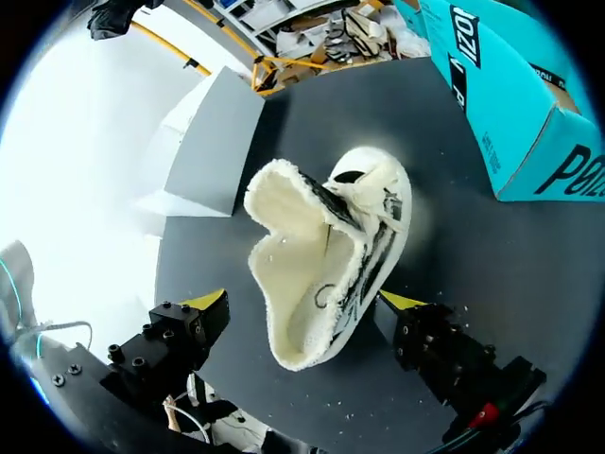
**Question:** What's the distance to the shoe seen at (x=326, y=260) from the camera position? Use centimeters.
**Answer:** 21.4 centimeters.

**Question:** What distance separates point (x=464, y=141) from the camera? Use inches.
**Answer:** I'd say 7.0 inches.

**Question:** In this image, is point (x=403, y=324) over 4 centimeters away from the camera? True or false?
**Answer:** true

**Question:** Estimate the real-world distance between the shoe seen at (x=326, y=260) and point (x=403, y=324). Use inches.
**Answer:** Around 5.6 inches, point to point.

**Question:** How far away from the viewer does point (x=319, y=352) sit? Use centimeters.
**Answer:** It's 15.7 centimeters away.

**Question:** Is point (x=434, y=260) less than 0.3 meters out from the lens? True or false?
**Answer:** true

